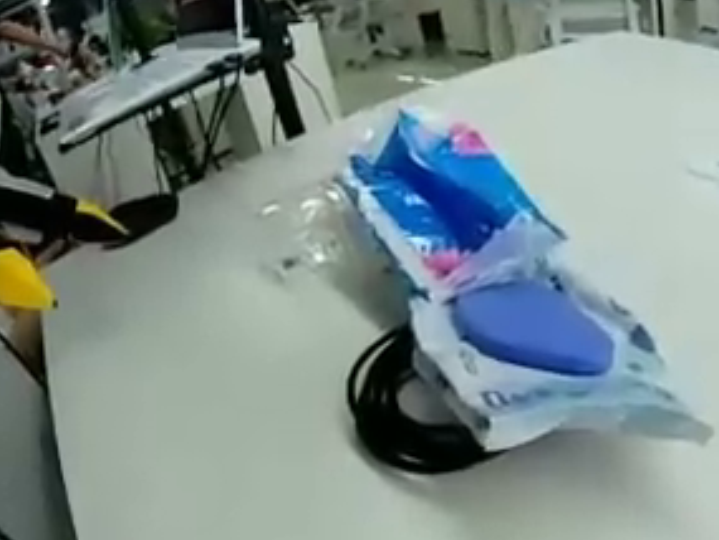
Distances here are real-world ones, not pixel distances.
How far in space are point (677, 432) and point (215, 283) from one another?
366 millimetres

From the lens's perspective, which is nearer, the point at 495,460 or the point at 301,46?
the point at 495,460

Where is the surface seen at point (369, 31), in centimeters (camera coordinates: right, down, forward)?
(10.6, -226.9, 469.9)

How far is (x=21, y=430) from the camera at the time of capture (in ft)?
1.045

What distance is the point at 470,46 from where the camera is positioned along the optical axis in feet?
13.565

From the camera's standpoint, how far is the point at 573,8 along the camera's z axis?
2538mm

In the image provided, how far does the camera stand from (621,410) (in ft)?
0.593

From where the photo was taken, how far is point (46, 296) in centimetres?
26.4

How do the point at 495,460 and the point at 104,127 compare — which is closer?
the point at 495,460

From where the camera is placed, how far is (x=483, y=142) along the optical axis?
0.374m

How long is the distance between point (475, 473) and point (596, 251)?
20.5 cm

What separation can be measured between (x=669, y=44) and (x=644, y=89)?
38.6 cm

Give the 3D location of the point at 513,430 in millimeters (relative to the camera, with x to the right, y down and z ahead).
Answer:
(53, 53, 170)

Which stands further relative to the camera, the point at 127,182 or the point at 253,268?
the point at 127,182

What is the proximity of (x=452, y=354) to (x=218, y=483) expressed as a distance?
0.474 feet

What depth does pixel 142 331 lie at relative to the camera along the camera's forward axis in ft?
1.330

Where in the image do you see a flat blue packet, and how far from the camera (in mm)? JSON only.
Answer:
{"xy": [533, 331], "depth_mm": 243}

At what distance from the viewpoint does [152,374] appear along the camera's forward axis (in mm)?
356
